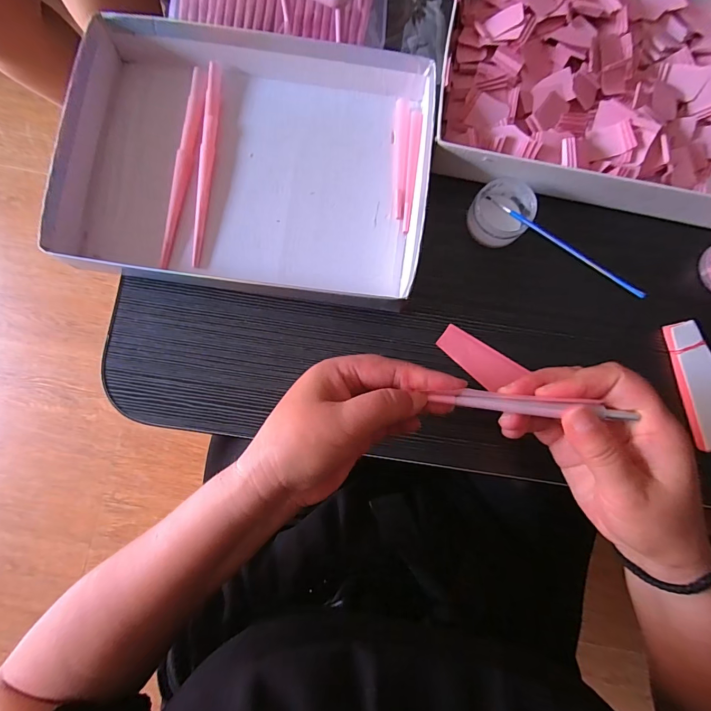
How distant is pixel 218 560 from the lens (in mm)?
229

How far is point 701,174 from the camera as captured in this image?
35.8 cm

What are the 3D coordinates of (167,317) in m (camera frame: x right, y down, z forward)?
(-0.165, -0.033, 0.327)

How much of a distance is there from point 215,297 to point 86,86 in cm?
20.4

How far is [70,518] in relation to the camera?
0.791 meters

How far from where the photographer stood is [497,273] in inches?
13.60

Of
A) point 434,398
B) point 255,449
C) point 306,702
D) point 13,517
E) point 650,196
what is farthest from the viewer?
point 13,517

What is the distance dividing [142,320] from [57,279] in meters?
0.765

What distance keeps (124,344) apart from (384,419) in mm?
242

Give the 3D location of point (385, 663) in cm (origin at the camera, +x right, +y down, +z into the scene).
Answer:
(1.5, 14.8, 17.9)

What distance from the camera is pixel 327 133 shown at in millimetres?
354

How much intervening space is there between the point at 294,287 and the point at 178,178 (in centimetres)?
14.0

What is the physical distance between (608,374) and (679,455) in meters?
0.056

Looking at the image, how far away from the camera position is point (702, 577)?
0.218m

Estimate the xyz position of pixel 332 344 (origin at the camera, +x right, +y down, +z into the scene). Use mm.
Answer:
(-21, -10, 332)

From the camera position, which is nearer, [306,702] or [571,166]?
[306,702]

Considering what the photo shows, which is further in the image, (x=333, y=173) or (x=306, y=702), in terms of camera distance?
(x=333, y=173)

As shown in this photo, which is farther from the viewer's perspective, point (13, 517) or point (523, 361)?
point (13, 517)

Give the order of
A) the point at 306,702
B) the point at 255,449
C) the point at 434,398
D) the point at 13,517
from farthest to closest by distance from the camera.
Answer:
the point at 13,517 > the point at 434,398 > the point at 255,449 > the point at 306,702

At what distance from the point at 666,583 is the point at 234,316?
0.356 m

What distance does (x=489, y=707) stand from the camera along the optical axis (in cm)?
16.9

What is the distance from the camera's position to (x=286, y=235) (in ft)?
1.113

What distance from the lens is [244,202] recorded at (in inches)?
13.42
